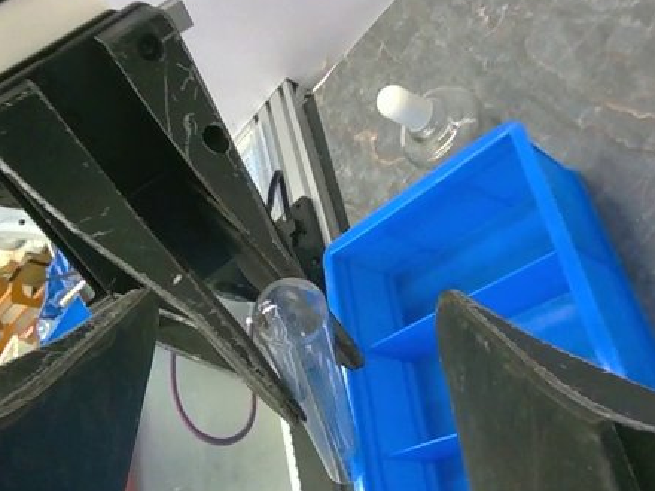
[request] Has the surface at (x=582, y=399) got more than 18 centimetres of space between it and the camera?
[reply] No.
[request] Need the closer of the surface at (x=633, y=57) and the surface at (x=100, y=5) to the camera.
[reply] The surface at (x=100, y=5).
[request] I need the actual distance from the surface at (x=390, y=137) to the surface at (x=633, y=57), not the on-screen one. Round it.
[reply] 24 centimetres.
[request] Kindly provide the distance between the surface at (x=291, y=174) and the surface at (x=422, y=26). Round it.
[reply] 23 centimetres.
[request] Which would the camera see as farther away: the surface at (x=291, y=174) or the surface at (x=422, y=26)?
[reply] The surface at (x=291, y=174).
